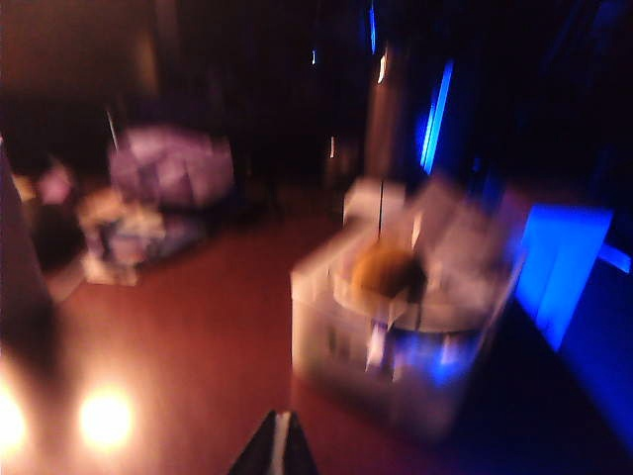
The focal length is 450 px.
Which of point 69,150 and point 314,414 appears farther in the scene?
point 69,150

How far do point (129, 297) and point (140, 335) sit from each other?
0.063 m

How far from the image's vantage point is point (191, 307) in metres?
0.446

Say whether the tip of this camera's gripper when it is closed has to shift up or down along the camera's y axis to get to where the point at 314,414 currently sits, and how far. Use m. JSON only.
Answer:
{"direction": "down", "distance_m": 0.095}

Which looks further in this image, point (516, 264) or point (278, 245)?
point (278, 245)

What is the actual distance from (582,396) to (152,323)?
1.249ft

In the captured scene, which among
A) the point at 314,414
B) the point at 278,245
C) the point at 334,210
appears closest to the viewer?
the point at 314,414

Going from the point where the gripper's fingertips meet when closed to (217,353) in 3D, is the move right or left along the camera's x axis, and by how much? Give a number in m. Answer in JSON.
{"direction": "left", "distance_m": 0.085}

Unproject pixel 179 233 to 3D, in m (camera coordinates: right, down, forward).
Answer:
(-0.181, -0.007, 0.558)

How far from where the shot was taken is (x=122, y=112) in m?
0.720

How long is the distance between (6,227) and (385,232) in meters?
0.348

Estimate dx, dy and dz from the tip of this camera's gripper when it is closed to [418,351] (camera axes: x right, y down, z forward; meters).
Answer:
(0.070, 0.035, 0.196)

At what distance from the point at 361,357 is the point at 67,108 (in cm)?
63.7

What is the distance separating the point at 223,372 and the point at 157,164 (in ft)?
1.061

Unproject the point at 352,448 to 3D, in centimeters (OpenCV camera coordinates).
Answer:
(2.0, 14.8, 31.8)

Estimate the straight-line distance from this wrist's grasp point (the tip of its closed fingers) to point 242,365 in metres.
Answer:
0.302

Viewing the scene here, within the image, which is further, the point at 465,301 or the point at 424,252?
the point at 424,252

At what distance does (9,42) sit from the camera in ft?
2.127

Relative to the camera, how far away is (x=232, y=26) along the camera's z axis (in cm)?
75.5

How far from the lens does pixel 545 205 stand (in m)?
0.621

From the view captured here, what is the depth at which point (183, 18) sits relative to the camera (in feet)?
2.352

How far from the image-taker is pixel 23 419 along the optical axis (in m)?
0.327

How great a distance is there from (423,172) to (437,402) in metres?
0.544

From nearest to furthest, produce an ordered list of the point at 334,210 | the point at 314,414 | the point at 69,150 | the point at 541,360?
the point at 314,414 → the point at 541,360 → the point at 334,210 → the point at 69,150

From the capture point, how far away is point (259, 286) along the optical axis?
481mm

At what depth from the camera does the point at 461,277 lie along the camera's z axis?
0.389 metres

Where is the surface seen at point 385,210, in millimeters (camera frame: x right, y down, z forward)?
(80, -38, 594)
